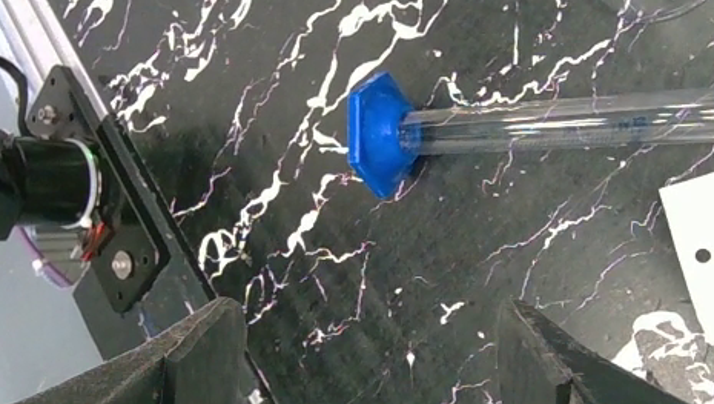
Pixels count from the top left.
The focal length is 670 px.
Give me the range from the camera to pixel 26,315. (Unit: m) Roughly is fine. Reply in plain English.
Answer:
Its depth is about 0.58m.
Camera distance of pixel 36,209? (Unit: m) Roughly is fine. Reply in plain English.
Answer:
About 0.46m from the camera.
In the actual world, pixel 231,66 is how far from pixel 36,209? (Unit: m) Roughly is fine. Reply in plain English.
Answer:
It comes to 0.17m.
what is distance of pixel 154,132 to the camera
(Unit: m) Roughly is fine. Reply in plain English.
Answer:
Its depth is about 0.47m.
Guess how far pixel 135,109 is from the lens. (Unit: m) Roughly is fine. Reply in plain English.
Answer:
About 0.48m from the camera.
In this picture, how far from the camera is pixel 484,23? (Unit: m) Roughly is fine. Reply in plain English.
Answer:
Estimated at 0.31m.
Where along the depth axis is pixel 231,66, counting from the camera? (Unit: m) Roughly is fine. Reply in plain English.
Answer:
Maybe 0.42m.
